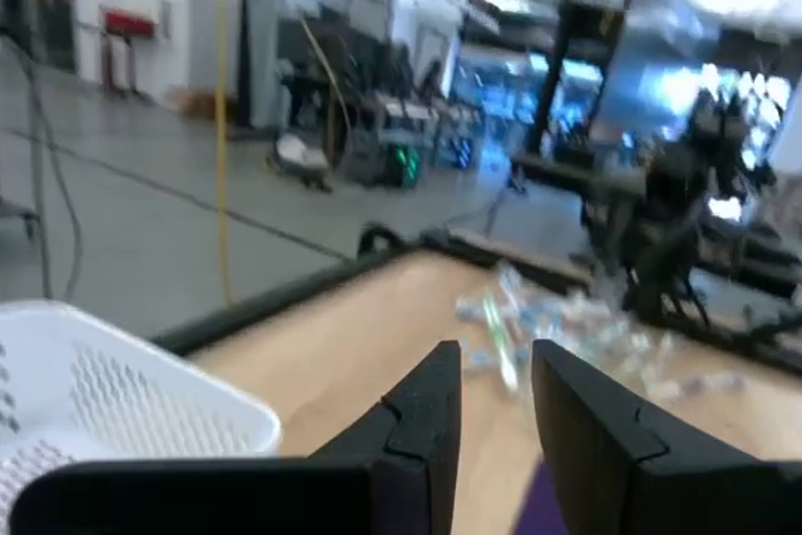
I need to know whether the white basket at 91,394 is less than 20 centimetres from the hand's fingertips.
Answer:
No.
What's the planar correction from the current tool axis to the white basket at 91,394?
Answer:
Left: 23.0 centimetres, down: 11.4 centimetres.
